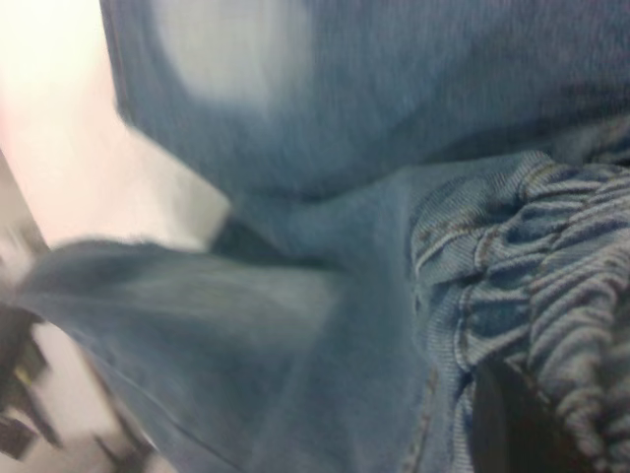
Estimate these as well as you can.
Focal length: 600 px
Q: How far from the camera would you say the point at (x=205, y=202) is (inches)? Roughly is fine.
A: ~19 inches.
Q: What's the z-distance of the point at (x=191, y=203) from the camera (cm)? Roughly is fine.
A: ~51 centimeters.
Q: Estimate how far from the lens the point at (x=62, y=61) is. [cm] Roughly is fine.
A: ~60 centimeters.
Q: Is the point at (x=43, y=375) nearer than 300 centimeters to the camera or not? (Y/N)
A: Y.
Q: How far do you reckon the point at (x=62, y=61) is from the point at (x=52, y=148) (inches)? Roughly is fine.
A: ~6 inches.
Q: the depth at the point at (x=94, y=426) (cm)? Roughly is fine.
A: ~186 centimeters.
